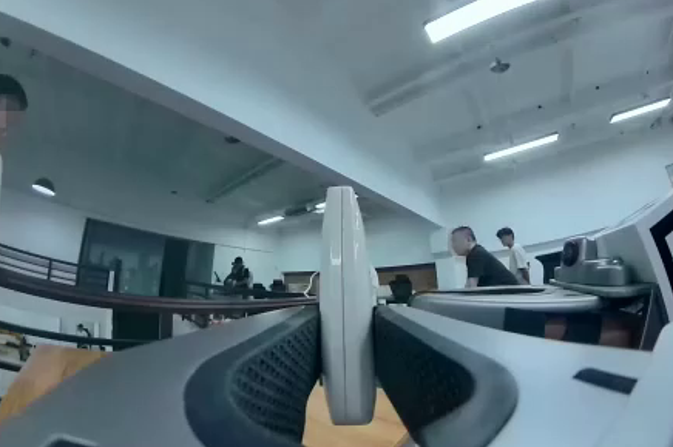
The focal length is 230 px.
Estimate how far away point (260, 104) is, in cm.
185.3
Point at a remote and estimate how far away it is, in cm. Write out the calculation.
Position in the image: (341, 298)
Edge pixels: (320, 305), (374, 305)
Size in pixels = 374 - 320 = 54 px
Actual size ≈ 2.4 cm
Distance = focal length · actual size / size in pixels = 230 · 2.4 / 54 = 10.2 cm
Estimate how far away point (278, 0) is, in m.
2.168
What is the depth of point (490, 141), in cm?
410.9
